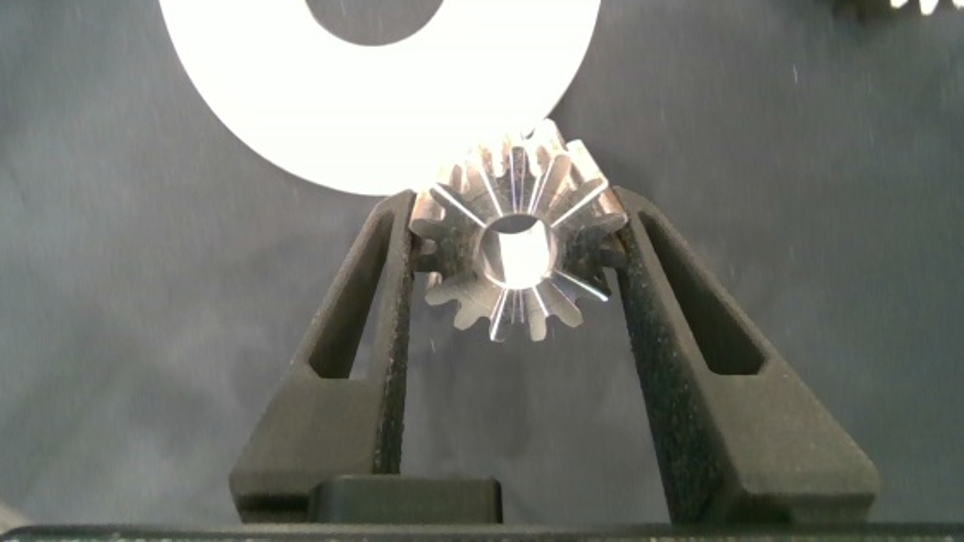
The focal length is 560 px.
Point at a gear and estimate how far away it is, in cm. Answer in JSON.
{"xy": [517, 214], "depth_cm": 10.6}
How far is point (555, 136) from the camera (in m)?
0.109
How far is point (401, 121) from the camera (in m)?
0.179
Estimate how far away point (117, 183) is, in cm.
20.2
